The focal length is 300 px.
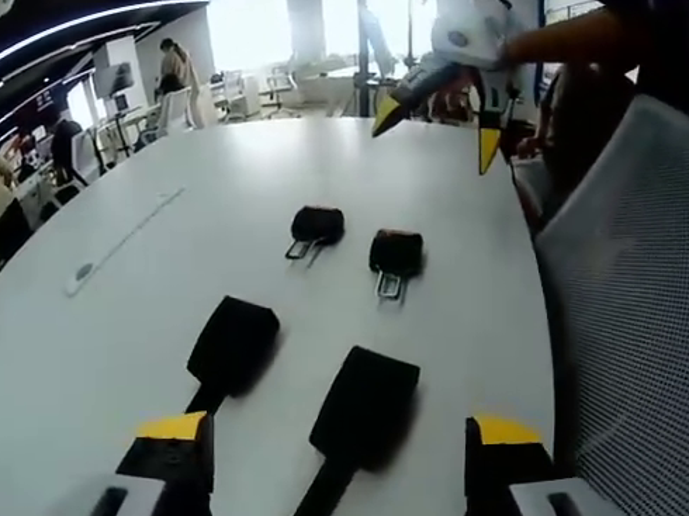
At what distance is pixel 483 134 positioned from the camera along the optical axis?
278 millimetres

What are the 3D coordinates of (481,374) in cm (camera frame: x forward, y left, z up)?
(19.3, -10.3, -8.6)

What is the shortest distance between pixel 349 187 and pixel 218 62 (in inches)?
202.56

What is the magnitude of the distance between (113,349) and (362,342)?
0.792 ft

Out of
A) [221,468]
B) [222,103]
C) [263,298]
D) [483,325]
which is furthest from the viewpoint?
[222,103]

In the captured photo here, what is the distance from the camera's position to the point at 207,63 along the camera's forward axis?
153.70 inches

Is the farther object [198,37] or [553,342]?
[198,37]

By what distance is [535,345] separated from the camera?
206 mm

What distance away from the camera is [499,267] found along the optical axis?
27.8 cm

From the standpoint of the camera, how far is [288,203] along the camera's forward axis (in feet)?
1.280

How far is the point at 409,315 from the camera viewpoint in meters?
0.240

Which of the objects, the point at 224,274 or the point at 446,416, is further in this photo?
the point at 224,274

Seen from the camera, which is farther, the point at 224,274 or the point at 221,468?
the point at 224,274

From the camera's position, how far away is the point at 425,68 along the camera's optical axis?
27.6 cm

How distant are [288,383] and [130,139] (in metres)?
3.528

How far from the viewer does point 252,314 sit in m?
0.211

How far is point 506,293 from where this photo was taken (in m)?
0.252

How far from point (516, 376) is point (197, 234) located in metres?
0.381

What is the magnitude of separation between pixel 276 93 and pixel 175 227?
4035mm

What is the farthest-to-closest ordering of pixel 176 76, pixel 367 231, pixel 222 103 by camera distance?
pixel 222 103
pixel 176 76
pixel 367 231

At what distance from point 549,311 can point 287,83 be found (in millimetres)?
4404

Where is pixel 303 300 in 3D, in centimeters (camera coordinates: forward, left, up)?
(25.8, 3.6, -3.7)

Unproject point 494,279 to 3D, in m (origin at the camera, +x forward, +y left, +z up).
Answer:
(0.267, -0.148, -0.019)
